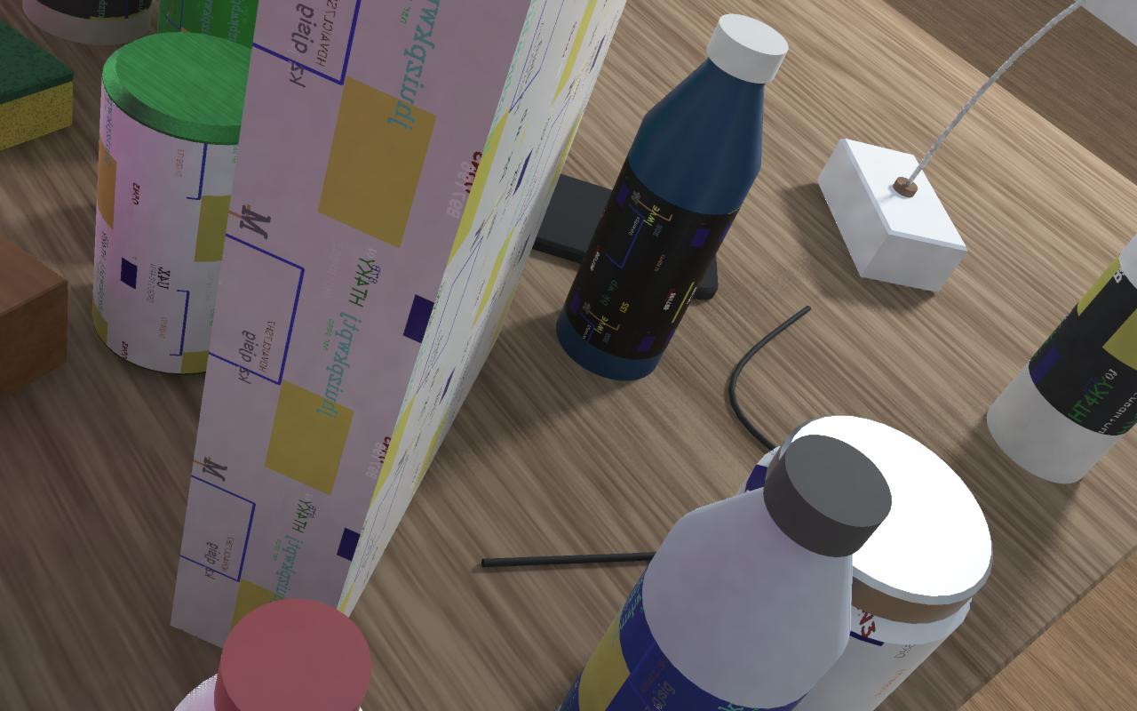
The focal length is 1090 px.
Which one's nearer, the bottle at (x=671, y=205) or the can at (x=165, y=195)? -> can
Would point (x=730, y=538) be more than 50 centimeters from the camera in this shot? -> no
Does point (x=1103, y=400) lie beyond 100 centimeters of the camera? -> no
